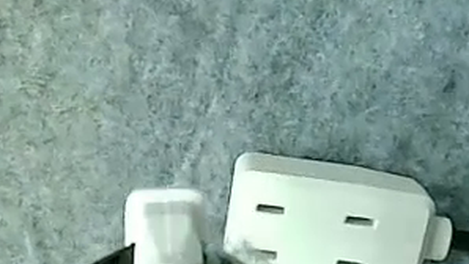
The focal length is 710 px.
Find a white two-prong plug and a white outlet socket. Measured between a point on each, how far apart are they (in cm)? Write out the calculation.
White two-prong plug: pixel (161, 239), depth ≈ 13.2 cm
White outlet socket: pixel (329, 223), depth ≈ 17.7 cm
Offset across the image ≈ 4.1 cm
Depth offset = 17.7 − 13.2 = 4.5 cm
Distance = √(offset across the image² + depth offset²) = √(4.1² + 4.5²) = 6.1 cm
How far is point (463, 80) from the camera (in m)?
0.18
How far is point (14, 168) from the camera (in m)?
0.21
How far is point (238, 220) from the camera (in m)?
0.18
